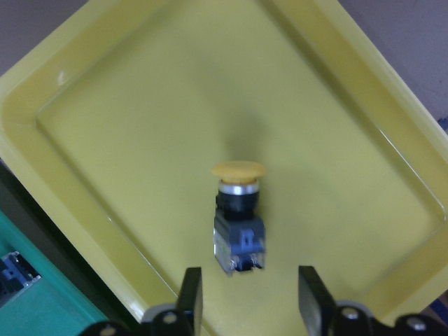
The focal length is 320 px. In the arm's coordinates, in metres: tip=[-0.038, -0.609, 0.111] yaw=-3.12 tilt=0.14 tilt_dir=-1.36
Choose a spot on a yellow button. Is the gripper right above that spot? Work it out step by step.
Yellow button: at (238, 218)
Where the gripper would land: (245, 257)
Gap right in the picture: about -0.004 m
Gap up in the picture: about 0.027 m
Picture right, in the arm's axes = (cos(yaw), sin(yaw)) = (cos(-3.12), sin(-3.12)) = (-1.000, -0.022)
Picture up, in the arm's axes = (-sin(yaw), cos(yaw)) = (0.022, -1.000)
Move = gap right * picture right + gap up * picture up = -0.004 * (-1.000, -0.022) + 0.027 * (0.022, -1.000) = (0.005, -0.027) m
Goal = tip + move = (-0.038, -0.609) + (0.005, -0.027) = (-0.033, -0.636) m
Distance to move = sqrt(0.005^2 + (-0.027)^2) = 0.027 m
Lined up (within 0.02 m)? 0.027 >= 0.02, so no
